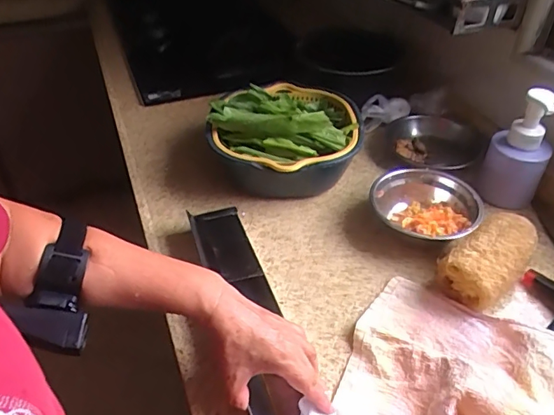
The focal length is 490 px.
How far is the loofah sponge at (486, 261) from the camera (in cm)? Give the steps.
Edges: (524, 217), (453, 298)
Real size ~ 13.6 cm
Apparent size = sqrt((524 - 453)**2 + (298 - 217)**2) = 108 px
Depth = focal length * real size / apparent size = 490 * 13.6 / 108 = 61.7 cm
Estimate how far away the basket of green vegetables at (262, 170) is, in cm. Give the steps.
Edges: (206, 139), (363, 139)
Real size ~ 25.0 cm
Apparent size = 363 - 206 = 157 px
Depth = focal length * real size / apparent size = 490 * 25.0 / 157 = 78.0 cm
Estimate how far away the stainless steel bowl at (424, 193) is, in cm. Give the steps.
Edges: (369, 199), (484, 208)
Real size ~ 16.5 cm
Apparent size = sqrt((484 - 369)**2 + (208 - 199)**2) = 115 px
Depth = focal length * real size / apparent size = 490 * 16.5 / 115 = 70.3 cm
